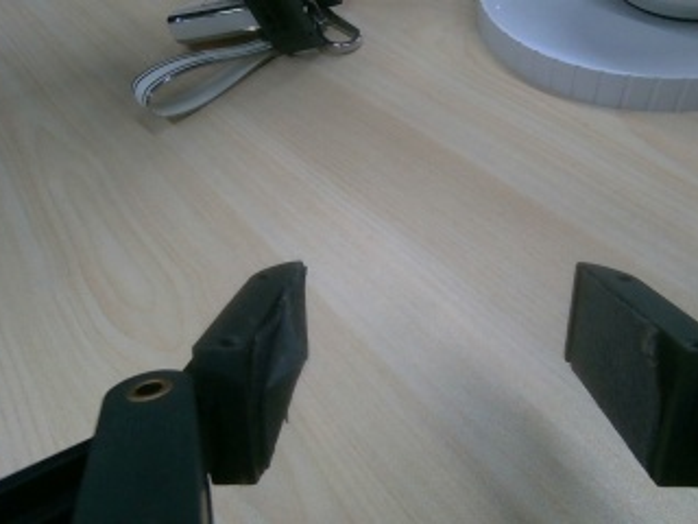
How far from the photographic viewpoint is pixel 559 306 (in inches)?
5.71

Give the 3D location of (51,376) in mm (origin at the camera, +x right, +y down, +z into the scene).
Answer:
(-102, 40, 173)

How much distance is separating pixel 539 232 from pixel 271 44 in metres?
0.174

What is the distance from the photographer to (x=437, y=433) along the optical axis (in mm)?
132

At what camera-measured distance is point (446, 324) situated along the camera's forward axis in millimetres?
151

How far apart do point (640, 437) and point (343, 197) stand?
5.50 inches

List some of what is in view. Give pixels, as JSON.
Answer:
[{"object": "strap", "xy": [195, 75]}]

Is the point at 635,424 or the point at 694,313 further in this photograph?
the point at 694,313

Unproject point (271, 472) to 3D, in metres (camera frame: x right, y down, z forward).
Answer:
(-0.022, 0.060, 0.137)

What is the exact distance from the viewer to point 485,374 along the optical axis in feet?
0.455

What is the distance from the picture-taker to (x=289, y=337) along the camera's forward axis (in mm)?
87

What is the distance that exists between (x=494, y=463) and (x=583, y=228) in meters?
0.086

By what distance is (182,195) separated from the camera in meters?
0.212

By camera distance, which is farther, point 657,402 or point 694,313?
point 694,313

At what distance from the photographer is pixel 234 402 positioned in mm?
69

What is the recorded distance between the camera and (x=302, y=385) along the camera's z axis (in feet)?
0.492

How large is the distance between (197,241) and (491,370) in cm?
12.4

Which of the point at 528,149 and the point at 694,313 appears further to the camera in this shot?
the point at 528,149
